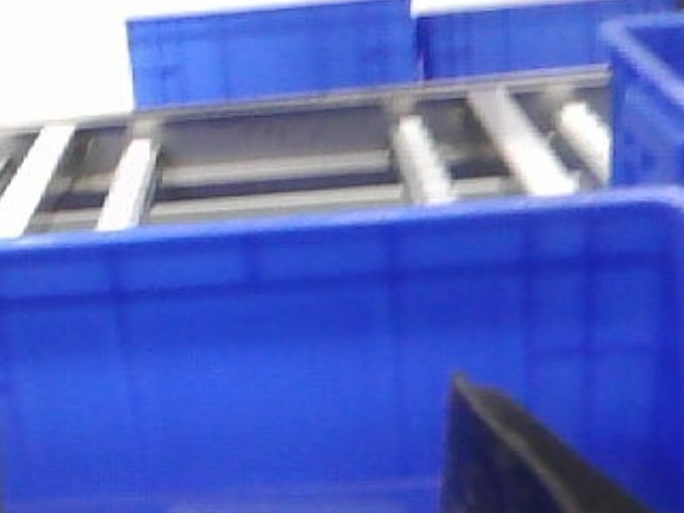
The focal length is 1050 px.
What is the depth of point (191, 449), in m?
0.563
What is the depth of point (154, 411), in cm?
55.4
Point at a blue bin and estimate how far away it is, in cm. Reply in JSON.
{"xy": [214, 398], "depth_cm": 54.9}
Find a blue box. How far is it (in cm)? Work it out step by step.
Pixel: (296, 50)
Endpoints: (133, 65), (414, 39)
Span in the image = √((414 − 133)² + (65 − 39)²) = 282 px
True span ≈ 41.4 cm
Depth = focal length × true span ÷ span in the image = 1050 × 41.4 ÷ 282 = 154.1 cm
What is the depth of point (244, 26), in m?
1.543
